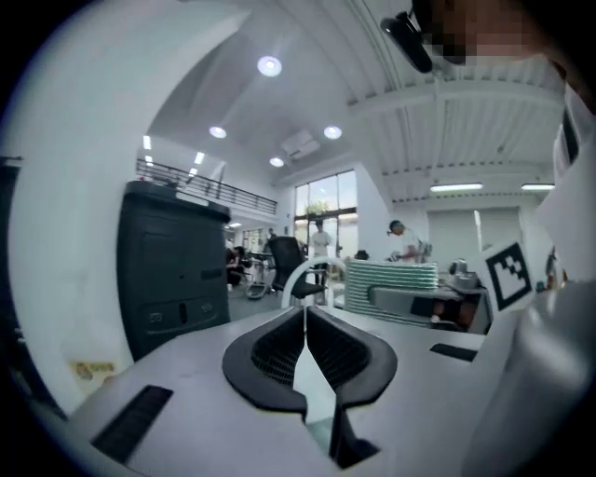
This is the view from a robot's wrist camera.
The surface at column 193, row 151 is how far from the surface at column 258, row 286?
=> 5.15 metres
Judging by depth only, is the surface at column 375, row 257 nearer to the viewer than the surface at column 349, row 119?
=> nope
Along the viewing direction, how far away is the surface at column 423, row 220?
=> 3.26 metres
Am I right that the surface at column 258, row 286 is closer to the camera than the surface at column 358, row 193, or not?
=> yep
